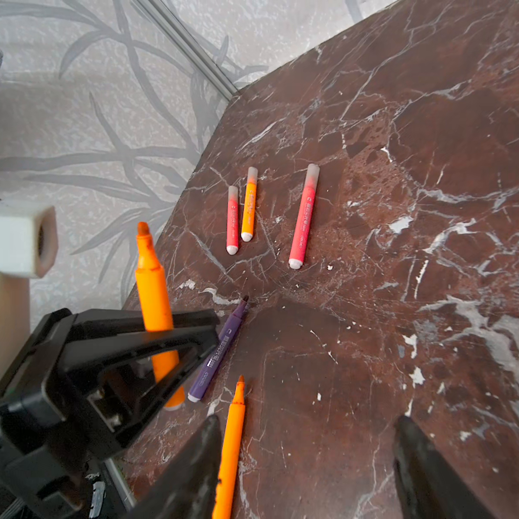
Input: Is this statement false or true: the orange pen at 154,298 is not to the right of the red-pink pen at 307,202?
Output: True
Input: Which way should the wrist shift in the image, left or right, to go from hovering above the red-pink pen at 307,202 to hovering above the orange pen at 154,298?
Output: Left
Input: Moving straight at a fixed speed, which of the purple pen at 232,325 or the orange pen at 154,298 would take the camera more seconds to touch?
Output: The purple pen
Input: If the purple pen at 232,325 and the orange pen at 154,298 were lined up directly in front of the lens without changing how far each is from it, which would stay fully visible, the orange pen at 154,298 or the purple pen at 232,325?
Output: The orange pen
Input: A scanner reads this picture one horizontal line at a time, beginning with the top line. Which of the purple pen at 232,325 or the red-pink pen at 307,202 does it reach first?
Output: The red-pink pen
